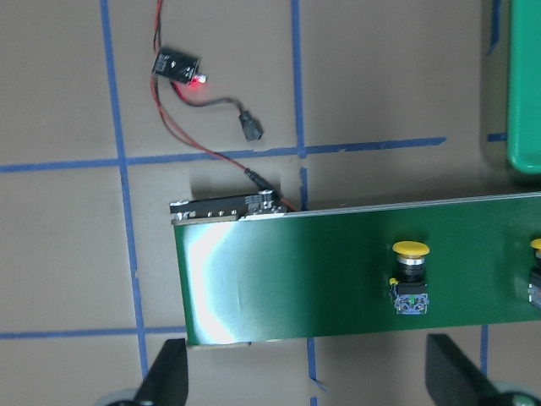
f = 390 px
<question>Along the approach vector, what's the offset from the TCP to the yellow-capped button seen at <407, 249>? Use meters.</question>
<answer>Close to 0.278 m.</answer>
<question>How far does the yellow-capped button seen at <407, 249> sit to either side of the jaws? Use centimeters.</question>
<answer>Just about 13.5 cm right.</answer>
